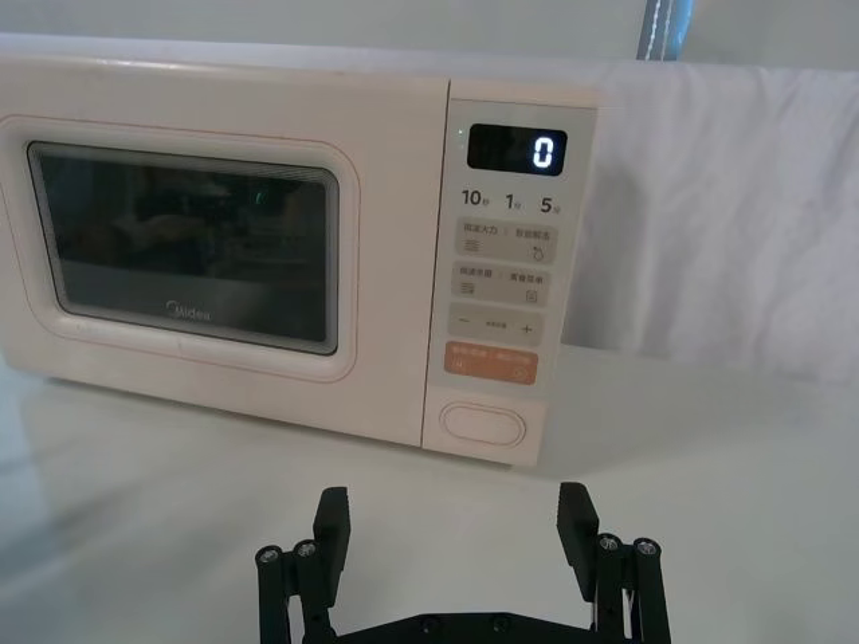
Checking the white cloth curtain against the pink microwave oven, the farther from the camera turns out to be the white cloth curtain.
